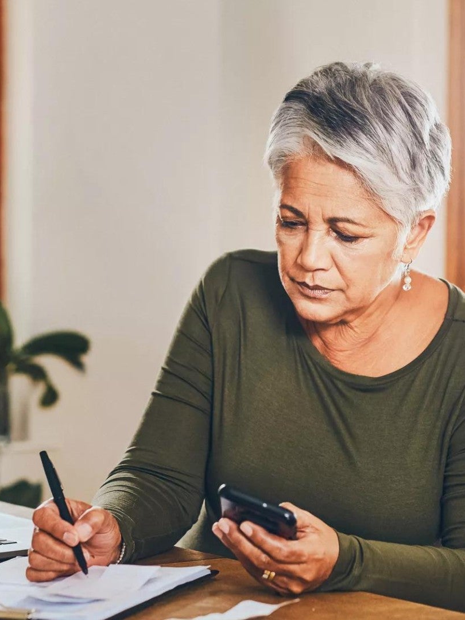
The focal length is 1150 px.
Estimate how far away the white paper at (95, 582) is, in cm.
128.5
